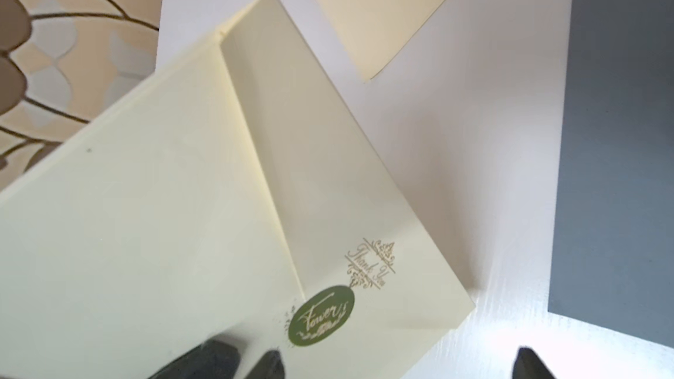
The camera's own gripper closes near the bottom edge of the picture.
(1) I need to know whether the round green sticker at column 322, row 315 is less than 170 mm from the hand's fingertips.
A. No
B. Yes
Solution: B.
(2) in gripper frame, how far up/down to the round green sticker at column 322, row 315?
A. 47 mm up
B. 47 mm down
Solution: B.
